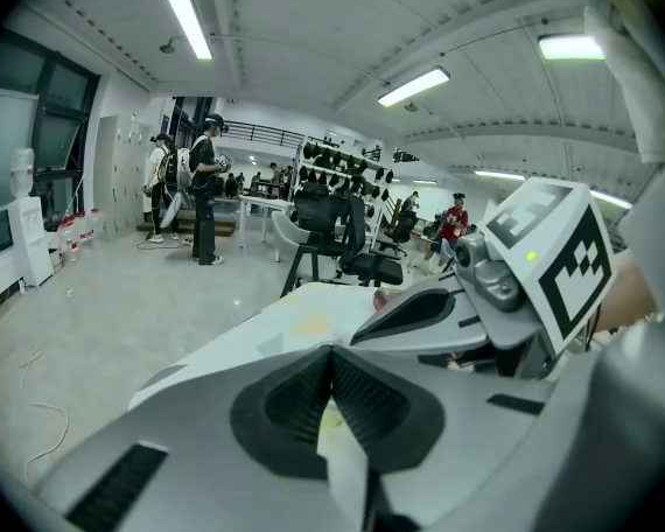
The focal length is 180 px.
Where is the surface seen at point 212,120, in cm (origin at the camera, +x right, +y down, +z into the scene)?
(-124.3, -151.8, 128.0)

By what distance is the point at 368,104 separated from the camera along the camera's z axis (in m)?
2.454

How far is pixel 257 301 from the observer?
1.465 m

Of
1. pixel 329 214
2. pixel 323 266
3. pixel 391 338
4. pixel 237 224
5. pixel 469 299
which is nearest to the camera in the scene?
pixel 469 299

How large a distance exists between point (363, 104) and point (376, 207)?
204.4cm

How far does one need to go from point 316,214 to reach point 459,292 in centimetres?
200.5

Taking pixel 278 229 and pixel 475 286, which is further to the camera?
pixel 278 229

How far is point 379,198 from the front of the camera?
352.2cm

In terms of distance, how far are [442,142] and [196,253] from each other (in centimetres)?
488.9

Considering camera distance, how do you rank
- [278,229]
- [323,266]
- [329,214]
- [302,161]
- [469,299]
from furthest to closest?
[302,161], [329,214], [323,266], [278,229], [469,299]

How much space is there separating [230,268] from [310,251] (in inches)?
50.87

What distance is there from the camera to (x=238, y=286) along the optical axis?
1.585 metres

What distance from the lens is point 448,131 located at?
8.044ft

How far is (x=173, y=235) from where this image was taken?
2.147 meters

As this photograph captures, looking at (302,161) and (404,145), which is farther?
(404,145)

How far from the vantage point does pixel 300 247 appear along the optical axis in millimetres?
1044

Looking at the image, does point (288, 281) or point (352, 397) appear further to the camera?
point (288, 281)

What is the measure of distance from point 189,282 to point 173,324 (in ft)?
1.894

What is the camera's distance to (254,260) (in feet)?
7.092

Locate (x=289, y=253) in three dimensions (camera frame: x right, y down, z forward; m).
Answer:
(-0.268, -0.077, 1.087)

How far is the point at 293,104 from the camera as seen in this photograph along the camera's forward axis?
258.7cm

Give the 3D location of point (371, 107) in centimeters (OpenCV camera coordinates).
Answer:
(75.5, -292.6, 255.2)

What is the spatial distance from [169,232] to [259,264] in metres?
1.842
